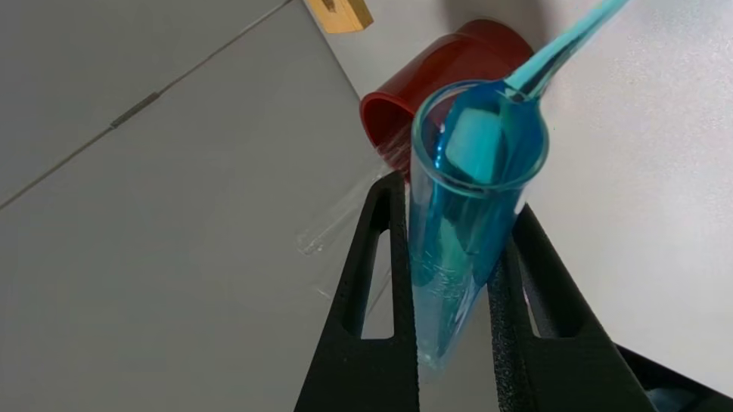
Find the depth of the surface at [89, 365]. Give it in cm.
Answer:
Depth: 43.1 cm.
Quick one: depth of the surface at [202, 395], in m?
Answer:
Maybe 0.495 m.
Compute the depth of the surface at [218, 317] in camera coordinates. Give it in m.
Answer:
Looks like 0.485 m.
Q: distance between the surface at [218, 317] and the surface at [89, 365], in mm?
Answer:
Straight line: 111 mm.
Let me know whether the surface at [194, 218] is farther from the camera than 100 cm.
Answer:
nope
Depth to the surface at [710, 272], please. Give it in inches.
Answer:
Roughly 12.0 in from the viewpoint.
